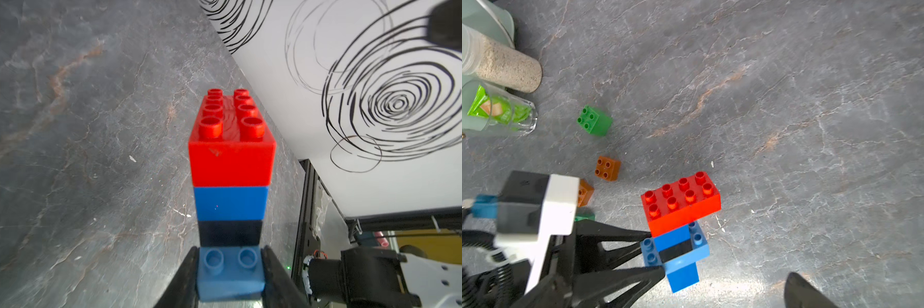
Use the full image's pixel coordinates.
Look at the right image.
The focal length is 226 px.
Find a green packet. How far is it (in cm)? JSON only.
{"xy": [494, 111], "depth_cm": 35.2}
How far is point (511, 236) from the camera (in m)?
0.148
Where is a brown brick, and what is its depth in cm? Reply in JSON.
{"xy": [608, 167], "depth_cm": 35.8}
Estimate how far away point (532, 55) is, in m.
0.439
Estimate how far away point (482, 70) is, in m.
0.343
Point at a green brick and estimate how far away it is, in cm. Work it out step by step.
Location: (595, 120)
Edge pixels: (580, 114), (608, 128)
Size in pixels = √((608 − 580)² + (128 − 114)²) = 31 px
Actual size ≈ 4.8 cm
Depth = focal length × actual size ÷ size in pixels = 226 × 4.8 ÷ 31 = 35.0 cm
